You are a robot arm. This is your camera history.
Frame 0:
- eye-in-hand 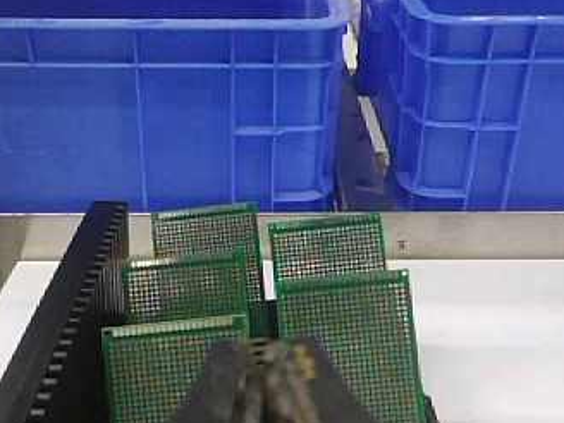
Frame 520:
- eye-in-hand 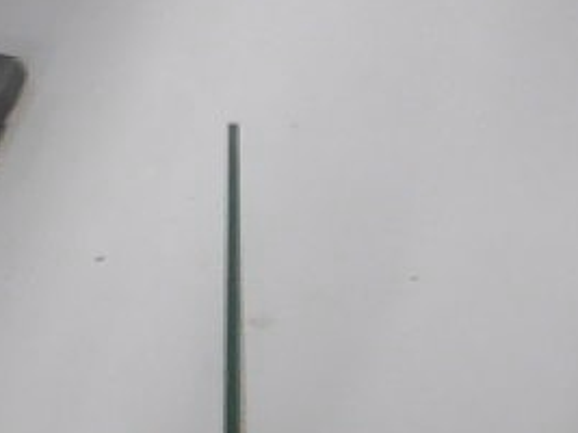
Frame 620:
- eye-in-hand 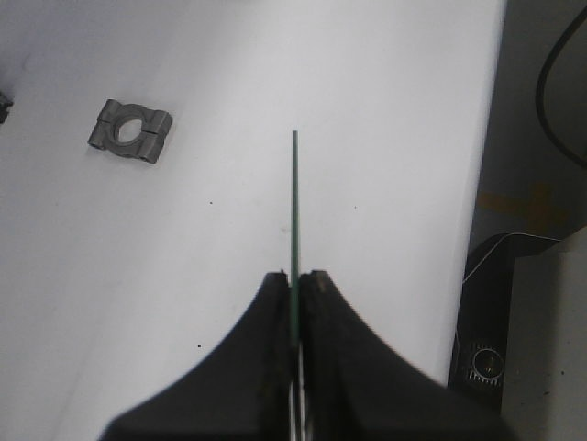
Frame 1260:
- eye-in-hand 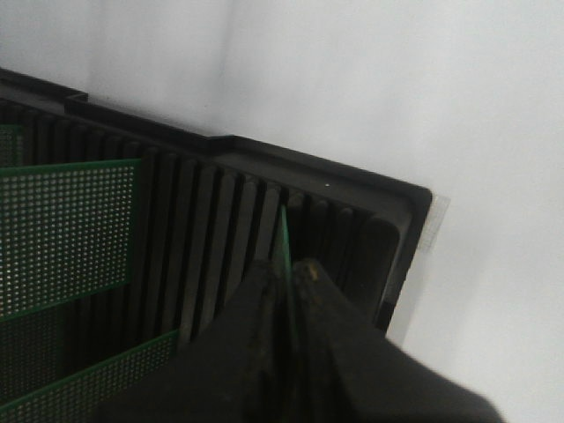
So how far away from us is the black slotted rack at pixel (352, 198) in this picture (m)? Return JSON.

{"value_m": 0.155}

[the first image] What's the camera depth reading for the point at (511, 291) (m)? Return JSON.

{"value_m": 0.564}

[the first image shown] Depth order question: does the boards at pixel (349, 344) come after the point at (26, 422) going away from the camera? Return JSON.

{"value": true}

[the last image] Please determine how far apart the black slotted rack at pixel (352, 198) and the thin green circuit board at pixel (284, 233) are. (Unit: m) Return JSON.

{"value_m": 0.033}

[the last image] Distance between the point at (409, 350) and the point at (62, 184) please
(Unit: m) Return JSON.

{"value_m": 0.151}

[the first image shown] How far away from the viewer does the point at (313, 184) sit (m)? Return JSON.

{"value_m": 0.580}

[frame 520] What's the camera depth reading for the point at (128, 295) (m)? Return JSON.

{"value_m": 0.314}

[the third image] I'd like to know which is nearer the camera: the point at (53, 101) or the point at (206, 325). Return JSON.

{"value": "point at (206, 325)"}

